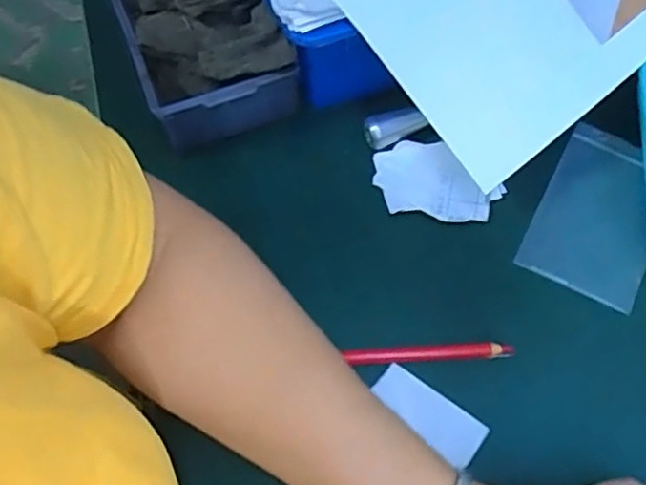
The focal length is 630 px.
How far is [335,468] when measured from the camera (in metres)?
0.276

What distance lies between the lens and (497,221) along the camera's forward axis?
40.6 cm

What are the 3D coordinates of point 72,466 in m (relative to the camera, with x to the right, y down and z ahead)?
(-0.078, 0.071, 0.201)

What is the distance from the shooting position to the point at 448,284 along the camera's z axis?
395mm

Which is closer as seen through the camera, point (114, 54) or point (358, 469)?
point (358, 469)

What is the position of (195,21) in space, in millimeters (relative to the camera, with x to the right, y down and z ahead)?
(-80, -141, 424)

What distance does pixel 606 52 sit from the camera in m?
0.367

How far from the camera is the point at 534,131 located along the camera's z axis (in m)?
0.366

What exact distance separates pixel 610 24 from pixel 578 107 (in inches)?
2.12

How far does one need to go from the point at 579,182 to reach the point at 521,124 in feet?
0.272

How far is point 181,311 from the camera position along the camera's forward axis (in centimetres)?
27.6

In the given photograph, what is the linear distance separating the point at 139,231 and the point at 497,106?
0.230m

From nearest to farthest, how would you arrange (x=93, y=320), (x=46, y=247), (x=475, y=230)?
(x=46, y=247), (x=93, y=320), (x=475, y=230)

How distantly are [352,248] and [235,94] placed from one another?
0.119 m

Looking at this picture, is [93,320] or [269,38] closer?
[93,320]

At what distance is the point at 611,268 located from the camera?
1.287ft

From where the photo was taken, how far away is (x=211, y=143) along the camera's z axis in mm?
440

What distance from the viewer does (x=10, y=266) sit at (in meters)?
0.206

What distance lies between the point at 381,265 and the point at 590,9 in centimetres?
19.9

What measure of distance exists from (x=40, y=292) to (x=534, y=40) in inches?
11.91

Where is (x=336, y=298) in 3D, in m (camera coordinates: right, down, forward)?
(0.010, 0.036, 0.395)

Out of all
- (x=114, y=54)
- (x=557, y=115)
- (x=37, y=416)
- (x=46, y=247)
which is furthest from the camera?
(x=114, y=54)
